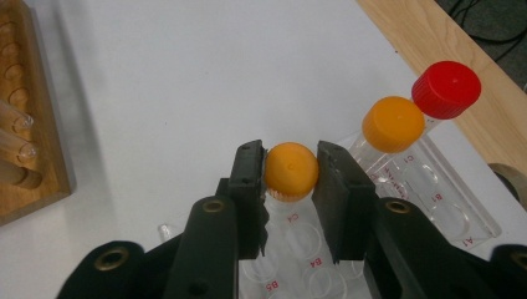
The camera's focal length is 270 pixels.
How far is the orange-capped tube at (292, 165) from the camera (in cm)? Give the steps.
Actual size ≈ 2.0 cm
Opposite edges: (292, 142), (292, 201)
Size in the image = 201 - 142 = 59 px
Depth = focal length * actual size / size in the image = 270 * 2.0 / 59 = 9.2 cm
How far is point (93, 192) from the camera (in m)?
0.22
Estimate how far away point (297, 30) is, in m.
0.28
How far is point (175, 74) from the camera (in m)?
0.26
